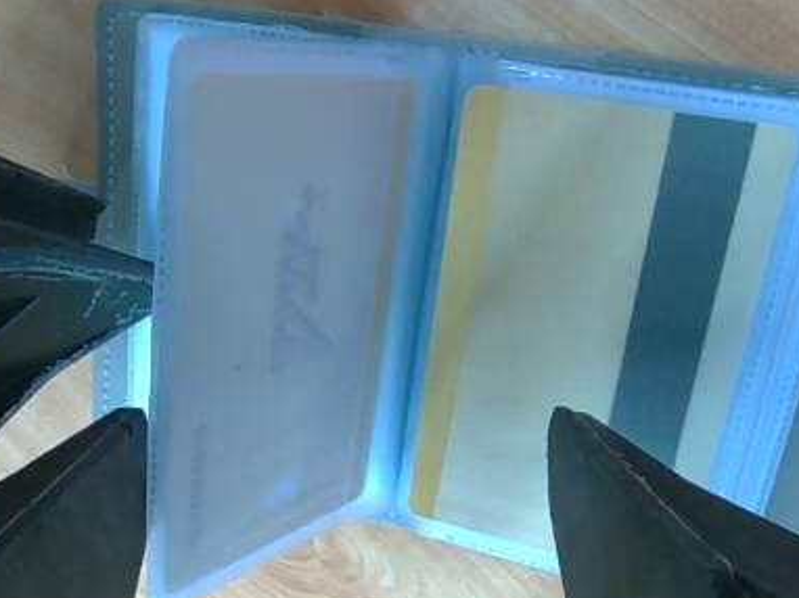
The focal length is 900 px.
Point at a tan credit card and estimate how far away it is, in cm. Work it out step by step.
Pixel: (620, 197)
Opposite edges: (433, 302), (743, 349)
Span in the image = sqrt((743 - 433)^2 + (349 - 302)^2) = 314 px
Actual span: about 5.5 cm
Distance from the camera = focal length * actual span / span in the image = 900 * 5.5 / 314 = 15.8 cm
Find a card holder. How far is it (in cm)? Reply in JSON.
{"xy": [477, 233], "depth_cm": 16.3}
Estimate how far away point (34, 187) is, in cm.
17.8
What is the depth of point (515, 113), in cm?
15.4
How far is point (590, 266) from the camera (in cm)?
15.6
